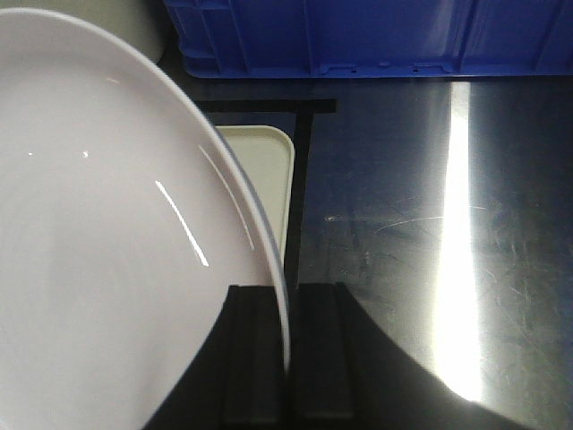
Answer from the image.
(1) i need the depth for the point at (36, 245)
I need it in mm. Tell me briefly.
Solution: About 167 millimetres.
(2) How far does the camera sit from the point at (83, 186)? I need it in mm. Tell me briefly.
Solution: Somewhere near 159 millimetres.
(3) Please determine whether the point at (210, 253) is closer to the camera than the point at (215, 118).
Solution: Yep
